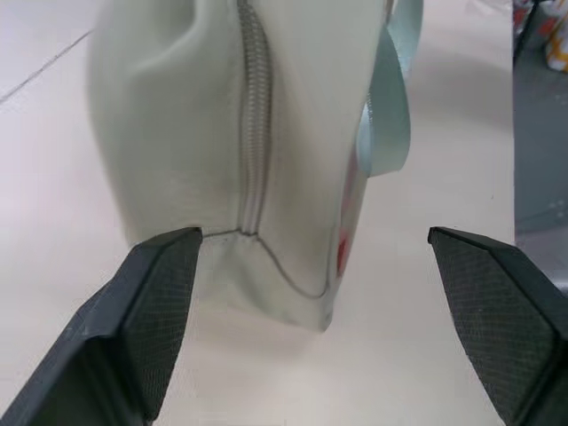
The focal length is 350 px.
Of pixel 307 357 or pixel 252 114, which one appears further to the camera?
pixel 307 357

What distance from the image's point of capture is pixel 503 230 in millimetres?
228

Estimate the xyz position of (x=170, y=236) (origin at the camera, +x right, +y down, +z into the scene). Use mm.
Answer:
(-28, 5, 86)

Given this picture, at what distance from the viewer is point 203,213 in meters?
0.114

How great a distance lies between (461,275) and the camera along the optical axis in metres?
0.087

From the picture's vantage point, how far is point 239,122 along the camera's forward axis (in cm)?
9.6

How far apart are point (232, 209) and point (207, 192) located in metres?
0.011

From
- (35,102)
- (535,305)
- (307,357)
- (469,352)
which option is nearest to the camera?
(535,305)

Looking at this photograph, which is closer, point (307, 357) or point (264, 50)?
point (264, 50)

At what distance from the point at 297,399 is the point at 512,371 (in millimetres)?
119

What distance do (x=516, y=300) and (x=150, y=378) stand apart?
0.071 meters

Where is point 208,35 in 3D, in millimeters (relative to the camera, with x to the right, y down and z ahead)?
(-18, -43, 82)

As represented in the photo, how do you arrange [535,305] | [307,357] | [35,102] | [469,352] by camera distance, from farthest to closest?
[35,102]
[307,357]
[469,352]
[535,305]

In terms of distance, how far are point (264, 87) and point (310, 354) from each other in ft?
0.451

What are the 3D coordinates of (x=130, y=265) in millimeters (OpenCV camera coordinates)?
(-31, 10, 70)

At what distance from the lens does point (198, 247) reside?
95mm

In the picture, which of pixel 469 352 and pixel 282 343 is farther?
pixel 282 343

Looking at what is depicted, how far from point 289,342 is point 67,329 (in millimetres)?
133

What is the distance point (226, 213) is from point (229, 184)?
0.038 feet

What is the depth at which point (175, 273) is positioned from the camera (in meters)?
0.080

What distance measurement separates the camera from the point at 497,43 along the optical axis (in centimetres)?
36.9

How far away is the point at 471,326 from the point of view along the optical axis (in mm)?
81

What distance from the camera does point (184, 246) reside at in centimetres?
8.6
